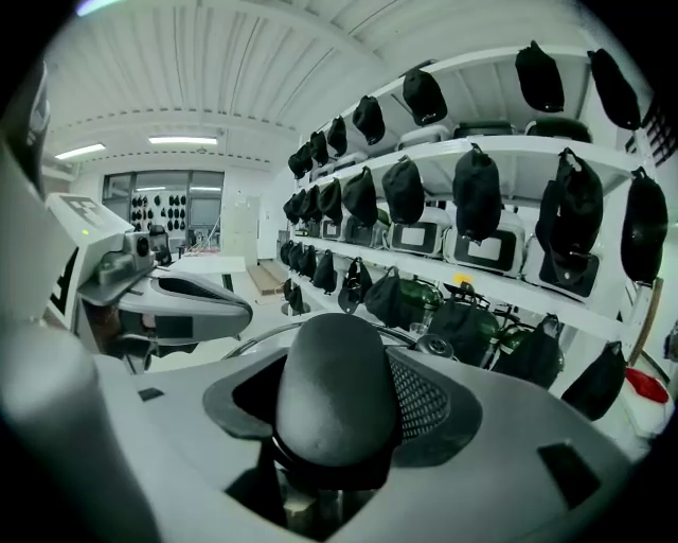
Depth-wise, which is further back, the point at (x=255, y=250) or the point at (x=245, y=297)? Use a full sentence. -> Comparing the point at (x=245, y=297) and the point at (x=255, y=250), the more distant object is the point at (x=255, y=250).
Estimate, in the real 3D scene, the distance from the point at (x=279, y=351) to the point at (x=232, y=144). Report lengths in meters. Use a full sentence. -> The real-world distance between the point at (x=279, y=351) and the point at (x=232, y=144) is approximately 4.37 m.
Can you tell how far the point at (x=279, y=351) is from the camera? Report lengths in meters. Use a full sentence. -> The camera is separated from the point at (x=279, y=351) by 0.10 m.
